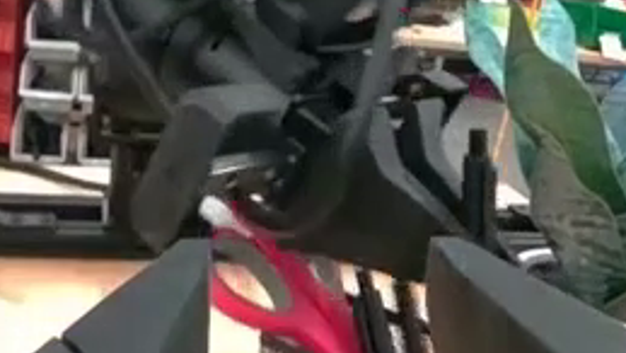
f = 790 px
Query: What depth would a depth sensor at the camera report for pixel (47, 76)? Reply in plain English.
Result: Pixel (47, 76) lies at roughly 82 inches from the camera.
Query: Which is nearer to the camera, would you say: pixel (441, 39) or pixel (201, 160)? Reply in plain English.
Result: Depth-wise, of pixel (441, 39) and pixel (201, 160), the nearer is pixel (201, 160).
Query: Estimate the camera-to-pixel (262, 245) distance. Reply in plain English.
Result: Pixel (262, 245) appears at a camera distance of 12 inches.
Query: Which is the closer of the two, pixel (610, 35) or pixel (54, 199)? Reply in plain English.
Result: In the comparison between pixel (610, 35) and pixel (54, 199), the closer to the camera is pixel (54, 199).
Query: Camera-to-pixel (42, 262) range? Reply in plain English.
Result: Relative to the camera, pixel (42, 262) sits at a depth of 21 inches.
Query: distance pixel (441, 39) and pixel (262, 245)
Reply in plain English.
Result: A straight line from pixel (441, 39) to pixel (262, 245) would be 83 inches long.
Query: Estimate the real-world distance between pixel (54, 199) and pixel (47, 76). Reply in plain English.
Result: The real-world distance between pixel (54, 199) and pixel (47, 76) is approximately 63 inches.
